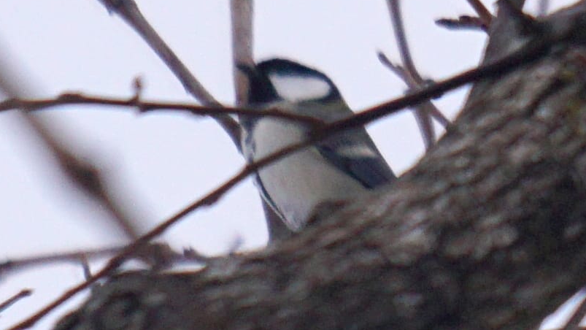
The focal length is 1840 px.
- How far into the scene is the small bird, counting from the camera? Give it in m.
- That's 0.717 metres.
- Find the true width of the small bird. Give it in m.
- Maybe 0.044 metres.
